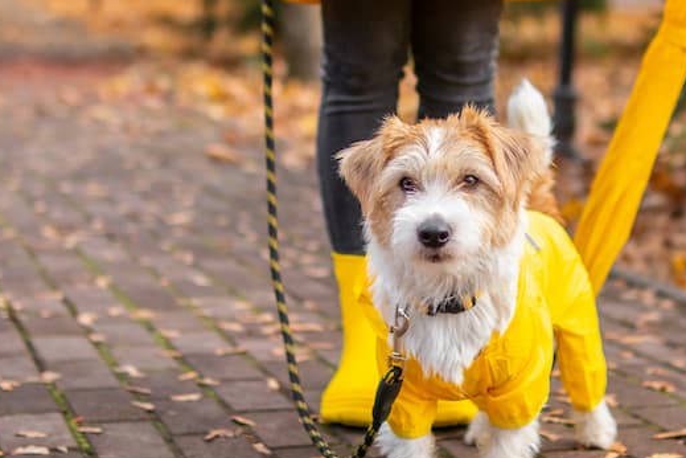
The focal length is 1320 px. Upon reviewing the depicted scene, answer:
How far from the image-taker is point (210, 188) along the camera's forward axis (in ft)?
24.8

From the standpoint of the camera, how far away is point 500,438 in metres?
3.07

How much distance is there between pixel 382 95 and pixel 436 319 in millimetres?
867

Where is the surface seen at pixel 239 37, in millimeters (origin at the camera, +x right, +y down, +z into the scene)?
(-1214, -2258, 15686)

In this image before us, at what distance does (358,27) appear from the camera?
3520mm

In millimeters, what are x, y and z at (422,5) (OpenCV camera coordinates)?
(216, -609, 3589)

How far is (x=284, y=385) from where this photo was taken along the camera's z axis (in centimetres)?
415

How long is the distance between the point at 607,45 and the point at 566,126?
752 centimetres

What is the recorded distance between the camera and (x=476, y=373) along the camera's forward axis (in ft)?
9.76

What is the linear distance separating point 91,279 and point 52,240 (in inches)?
31.5

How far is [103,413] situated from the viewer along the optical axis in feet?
12.6

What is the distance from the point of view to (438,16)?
3.54 metres

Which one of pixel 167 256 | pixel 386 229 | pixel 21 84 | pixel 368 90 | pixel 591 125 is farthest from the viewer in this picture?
pixel 21 84

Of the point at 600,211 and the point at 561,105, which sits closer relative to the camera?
the point at 600,211

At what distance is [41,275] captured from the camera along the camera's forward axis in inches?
215

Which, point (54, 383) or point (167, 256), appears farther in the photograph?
point (167, 256)

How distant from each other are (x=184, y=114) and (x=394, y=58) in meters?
7.06

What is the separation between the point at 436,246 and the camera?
8.98 feet

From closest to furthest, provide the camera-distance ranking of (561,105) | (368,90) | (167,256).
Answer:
(368,90) < (167,256) < (561,105)

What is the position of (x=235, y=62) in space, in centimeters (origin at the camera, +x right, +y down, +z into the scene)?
(-114, -178, 1425)

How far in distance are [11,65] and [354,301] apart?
441 inches

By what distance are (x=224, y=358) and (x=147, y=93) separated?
7.62 m

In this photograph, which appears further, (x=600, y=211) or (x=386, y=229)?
(x=600, y=211)
